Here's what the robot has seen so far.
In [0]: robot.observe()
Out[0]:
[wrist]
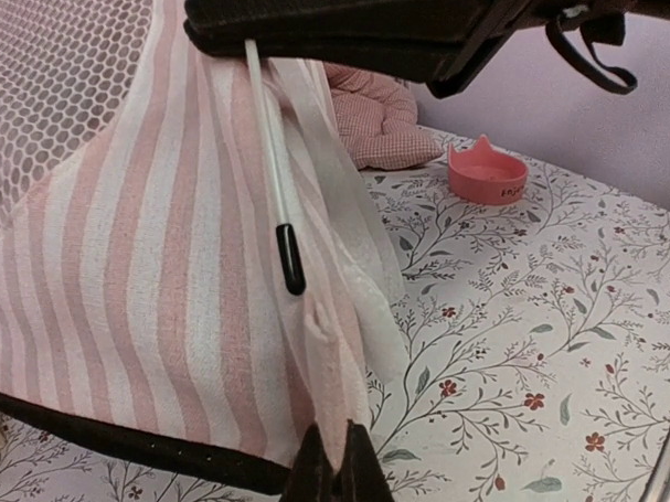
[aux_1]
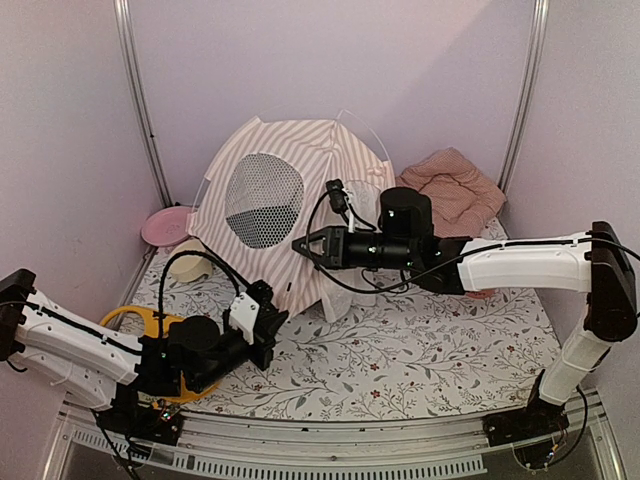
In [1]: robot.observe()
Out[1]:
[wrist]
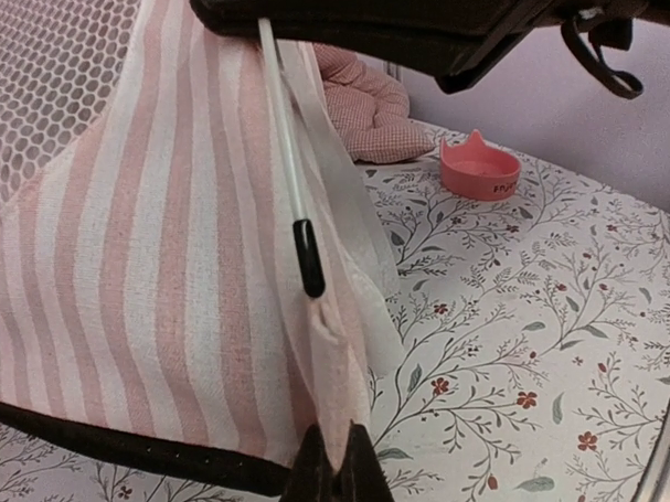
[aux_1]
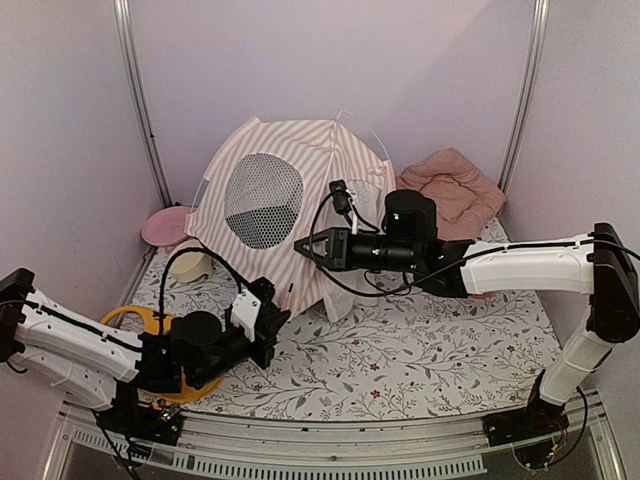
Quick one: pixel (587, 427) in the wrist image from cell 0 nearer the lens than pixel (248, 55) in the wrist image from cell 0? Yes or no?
No.
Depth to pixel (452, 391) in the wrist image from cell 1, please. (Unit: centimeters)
27.6 cm.
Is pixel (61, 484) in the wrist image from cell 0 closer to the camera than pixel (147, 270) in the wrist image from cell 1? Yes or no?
No.
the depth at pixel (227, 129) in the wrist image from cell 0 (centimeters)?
9.2 cm.
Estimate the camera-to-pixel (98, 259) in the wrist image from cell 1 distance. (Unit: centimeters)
9.9 cm.
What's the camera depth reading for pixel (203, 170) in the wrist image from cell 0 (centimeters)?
10.1 cm.
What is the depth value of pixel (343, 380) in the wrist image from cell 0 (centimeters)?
8.3 cm.
